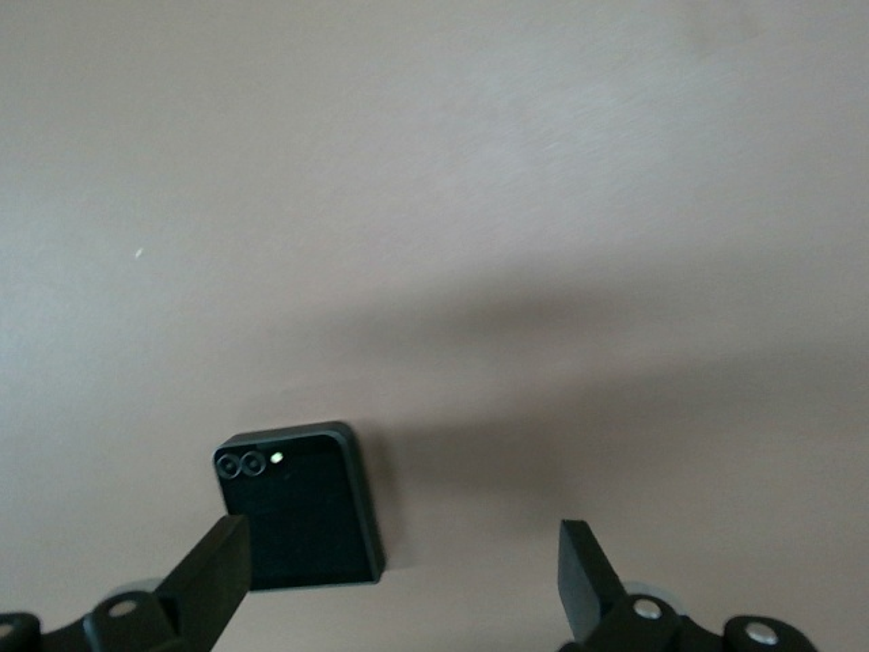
Prompt: Depth to the black square phone, please. Measure in centimetres.
Response: 25.5

Prompt: Where's the black square phone relative to the claw, left or right?
Response: left

